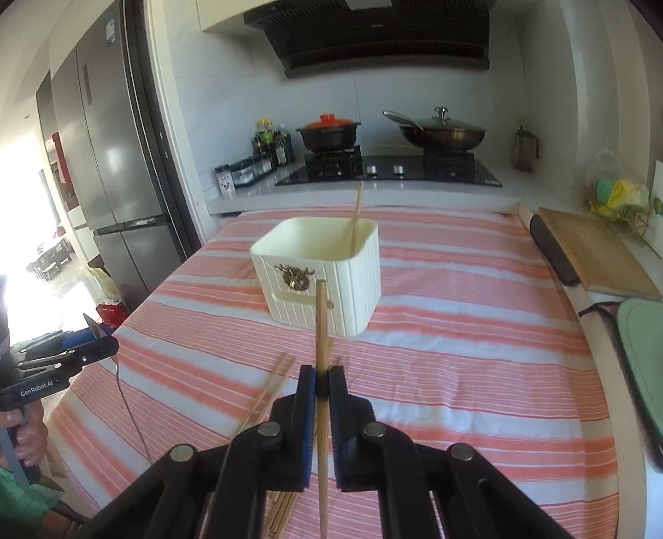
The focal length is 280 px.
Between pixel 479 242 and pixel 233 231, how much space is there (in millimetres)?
660

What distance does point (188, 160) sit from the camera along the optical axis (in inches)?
33.24

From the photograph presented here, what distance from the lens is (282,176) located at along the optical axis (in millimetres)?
1073

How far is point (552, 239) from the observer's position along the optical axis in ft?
1.470

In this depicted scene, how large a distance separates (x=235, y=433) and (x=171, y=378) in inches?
6.24

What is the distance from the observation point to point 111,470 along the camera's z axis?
0.213 meters

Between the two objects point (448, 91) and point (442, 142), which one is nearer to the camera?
point (442, 142)

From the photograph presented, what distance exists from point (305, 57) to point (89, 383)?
4.349 ft

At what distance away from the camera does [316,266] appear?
1.120 feet

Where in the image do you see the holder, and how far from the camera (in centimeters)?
(320,269), 34.2 centimeters

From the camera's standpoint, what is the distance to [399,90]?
1058 mm

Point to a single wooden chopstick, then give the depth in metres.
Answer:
(321,329), 0.131 metres

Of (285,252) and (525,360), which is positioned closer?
(525,360)

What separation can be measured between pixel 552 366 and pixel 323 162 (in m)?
0.966

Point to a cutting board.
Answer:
(601, 260)

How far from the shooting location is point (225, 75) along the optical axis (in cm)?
95.2

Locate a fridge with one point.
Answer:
(108,163)

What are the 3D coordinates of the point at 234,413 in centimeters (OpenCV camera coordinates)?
(-12.0, 17.5, 30.2)

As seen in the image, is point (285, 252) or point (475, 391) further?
point (285, 252)

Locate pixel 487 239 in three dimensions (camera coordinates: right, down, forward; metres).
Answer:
(0.354, -0.074, 0.574)

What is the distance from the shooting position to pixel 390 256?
56.0 centimetres
